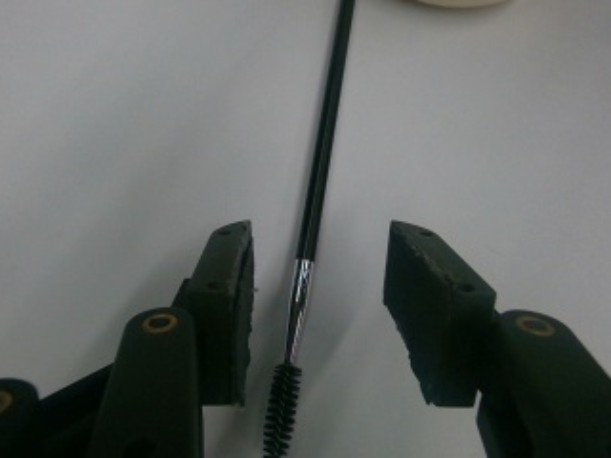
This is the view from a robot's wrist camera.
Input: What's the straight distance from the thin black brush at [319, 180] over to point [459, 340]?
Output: 76 mm
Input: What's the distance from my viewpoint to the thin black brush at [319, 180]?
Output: 136 mm
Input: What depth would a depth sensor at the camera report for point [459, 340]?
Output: 72 mm
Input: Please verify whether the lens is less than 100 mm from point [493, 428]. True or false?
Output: True
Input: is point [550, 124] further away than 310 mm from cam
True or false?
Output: False
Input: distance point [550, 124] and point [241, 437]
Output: 149 mm
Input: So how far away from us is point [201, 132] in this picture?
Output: 138 mm
